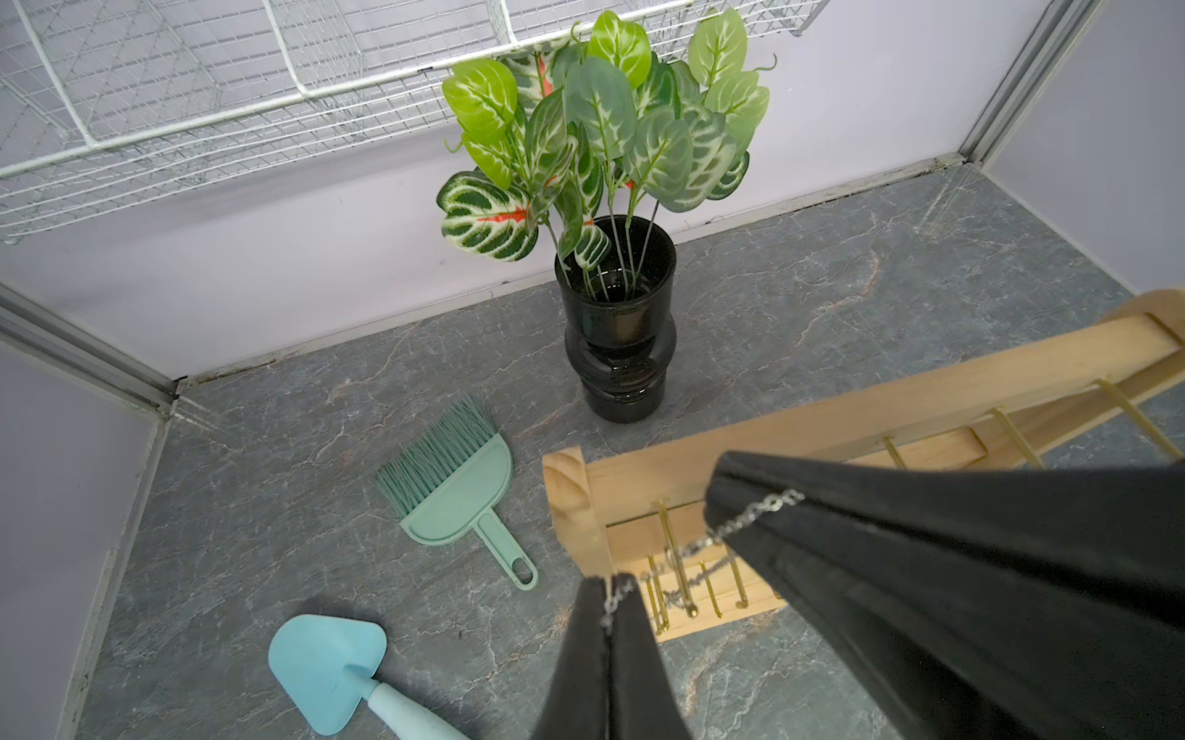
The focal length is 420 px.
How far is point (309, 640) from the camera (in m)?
0.350
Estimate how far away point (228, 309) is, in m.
0.504
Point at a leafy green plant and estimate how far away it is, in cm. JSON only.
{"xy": [608, 115], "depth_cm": 25.7}
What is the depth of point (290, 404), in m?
0.495
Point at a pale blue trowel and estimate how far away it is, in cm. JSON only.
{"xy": [327, 666], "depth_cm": 34.5}
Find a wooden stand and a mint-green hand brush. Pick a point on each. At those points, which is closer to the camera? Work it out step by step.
Wooden stand: pixel (832, 411), depth ≈ 14.0 cm
Mint-green hand brush: pixel (459, 494), depth ≈ 41.2 cm
Depths: 14.0 < 41.2
Answer: wooden stand
